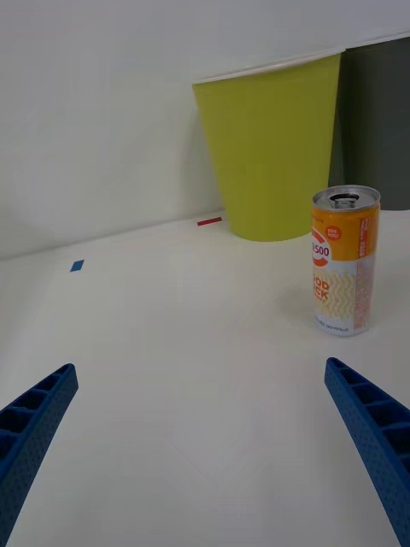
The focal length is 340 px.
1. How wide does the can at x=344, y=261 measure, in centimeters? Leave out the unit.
5.0
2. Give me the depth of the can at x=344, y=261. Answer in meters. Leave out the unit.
0.273
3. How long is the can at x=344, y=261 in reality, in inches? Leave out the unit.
5.4
